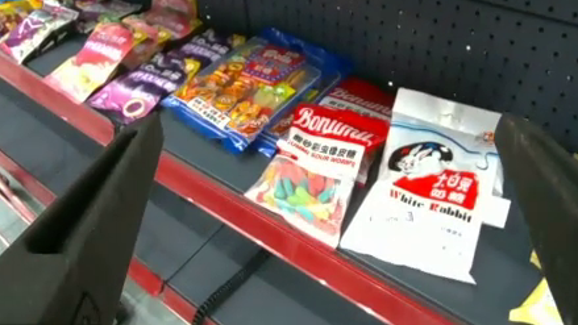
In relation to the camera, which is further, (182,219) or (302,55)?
(182,219)

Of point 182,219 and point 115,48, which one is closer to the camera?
point 115,48

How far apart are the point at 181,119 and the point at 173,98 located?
0.104 feet

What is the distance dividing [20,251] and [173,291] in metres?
0.88

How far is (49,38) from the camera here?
2.554 feet

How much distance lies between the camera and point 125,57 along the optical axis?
2.305ft

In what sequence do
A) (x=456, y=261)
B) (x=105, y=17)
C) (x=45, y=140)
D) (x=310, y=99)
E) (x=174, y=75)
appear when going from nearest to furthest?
(x=456, y=261), (x=310, y=99), (x=174, y=75), (x=105, y=17), (x=45, y=140)

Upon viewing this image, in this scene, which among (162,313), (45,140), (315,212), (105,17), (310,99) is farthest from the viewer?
(45,140)

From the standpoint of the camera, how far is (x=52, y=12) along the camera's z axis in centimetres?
79.9

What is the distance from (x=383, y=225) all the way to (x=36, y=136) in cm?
112.5

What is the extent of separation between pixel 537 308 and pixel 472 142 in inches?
7.21

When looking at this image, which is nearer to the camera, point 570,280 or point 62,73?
point 570,280

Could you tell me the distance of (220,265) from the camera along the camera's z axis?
92.5 centimetres

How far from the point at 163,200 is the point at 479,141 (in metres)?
0.76

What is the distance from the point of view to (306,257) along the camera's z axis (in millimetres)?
488

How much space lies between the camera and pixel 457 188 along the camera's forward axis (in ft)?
1.49

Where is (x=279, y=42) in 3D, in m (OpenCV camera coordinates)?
(-0.013, -0.192, 0.692)

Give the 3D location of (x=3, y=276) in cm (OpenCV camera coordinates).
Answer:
(-4.8, 1.9, 7.6)

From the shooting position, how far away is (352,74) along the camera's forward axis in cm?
67.8

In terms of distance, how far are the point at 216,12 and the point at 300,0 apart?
8.08 inches

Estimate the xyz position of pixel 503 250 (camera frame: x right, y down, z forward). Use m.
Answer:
(0.226, 0.092, 0.458)

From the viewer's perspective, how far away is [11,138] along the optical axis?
1236 mm

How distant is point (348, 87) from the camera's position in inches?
25.59
